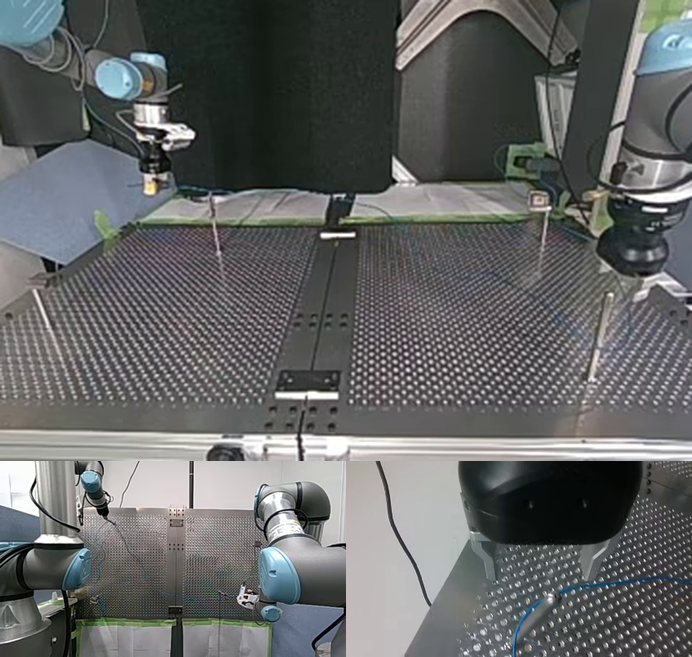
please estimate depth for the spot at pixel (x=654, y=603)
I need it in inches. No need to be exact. Around 15 inches.
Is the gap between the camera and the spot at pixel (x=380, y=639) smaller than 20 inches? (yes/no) Yes.
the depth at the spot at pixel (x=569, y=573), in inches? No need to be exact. Around 15 inches.
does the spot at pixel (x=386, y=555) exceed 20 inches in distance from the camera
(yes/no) No.
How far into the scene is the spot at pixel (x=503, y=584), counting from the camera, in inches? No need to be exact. Around 14 inches.
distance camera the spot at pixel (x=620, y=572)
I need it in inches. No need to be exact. Around 16 inches.
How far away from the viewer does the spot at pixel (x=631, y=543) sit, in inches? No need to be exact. Around 17 inches.
